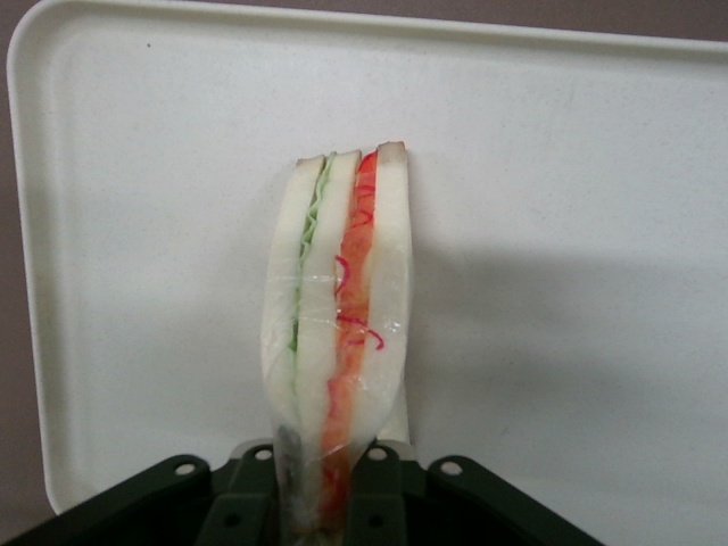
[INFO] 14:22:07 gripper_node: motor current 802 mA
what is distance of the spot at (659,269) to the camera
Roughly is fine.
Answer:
186 millimetres
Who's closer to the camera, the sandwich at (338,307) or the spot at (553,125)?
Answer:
the sandwich at (338,307)
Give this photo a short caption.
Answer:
Gripper holding a wrapped sandwich over a tray
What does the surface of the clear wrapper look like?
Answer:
It is shiny and wrinkled.
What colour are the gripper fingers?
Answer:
The gripper fingers are black.
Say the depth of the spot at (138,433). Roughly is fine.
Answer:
229 millimetres
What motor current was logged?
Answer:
The logged motor current was 802 mA.
